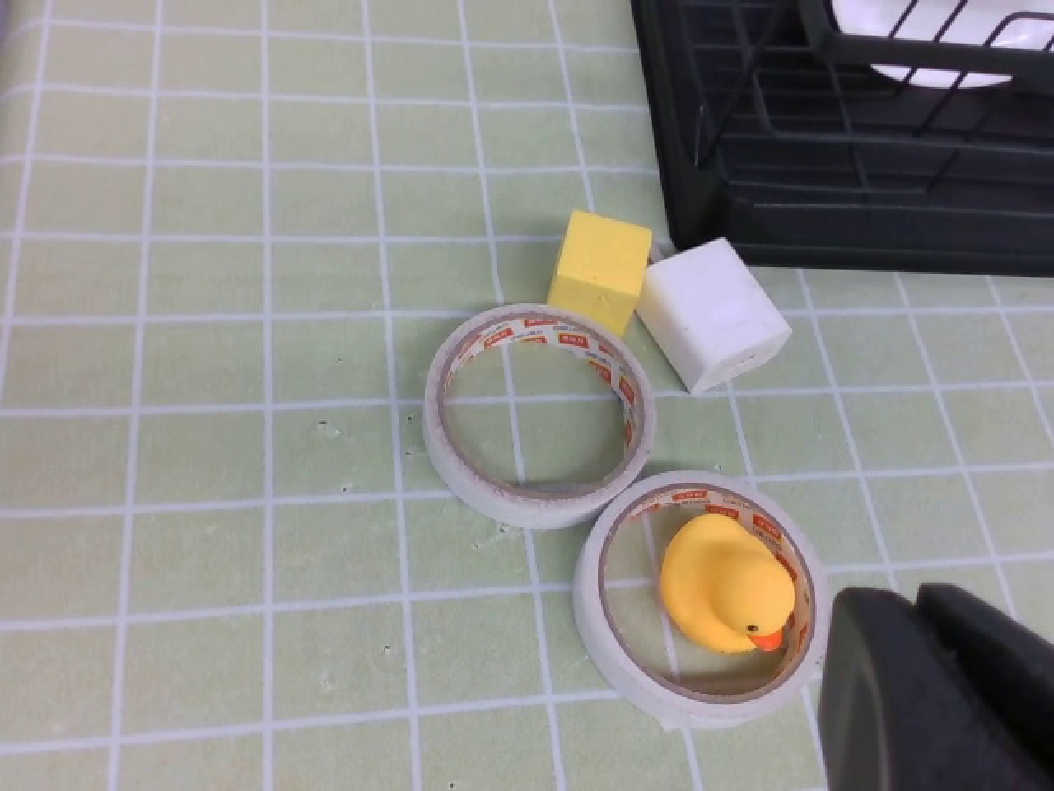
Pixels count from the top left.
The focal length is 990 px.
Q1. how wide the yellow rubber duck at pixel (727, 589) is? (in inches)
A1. Probably around 1.9 in.

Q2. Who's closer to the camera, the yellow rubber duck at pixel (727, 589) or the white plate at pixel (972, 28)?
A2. The yellow rubber duck is closer to the camera.

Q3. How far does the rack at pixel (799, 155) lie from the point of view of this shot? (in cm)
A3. 49.0 cm.

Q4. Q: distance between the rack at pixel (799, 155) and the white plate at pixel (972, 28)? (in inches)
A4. Best guess: 4.8 in.

